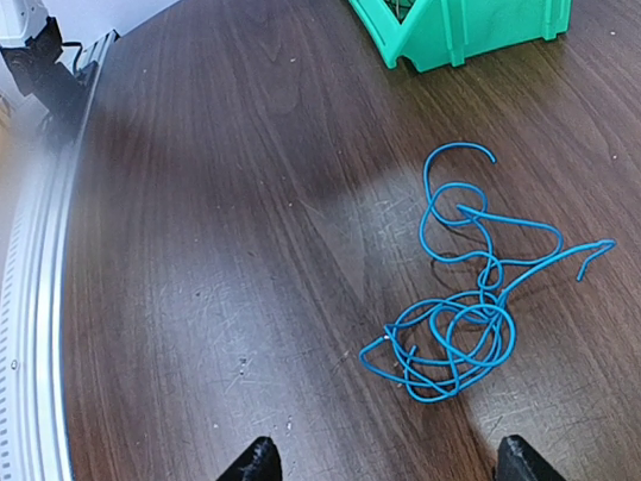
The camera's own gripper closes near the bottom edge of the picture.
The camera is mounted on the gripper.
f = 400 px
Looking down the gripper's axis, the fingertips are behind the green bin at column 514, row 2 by 24.9 centimeters.
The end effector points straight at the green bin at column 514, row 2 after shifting 9.9 centimeters right and 15.2 centimeters up.
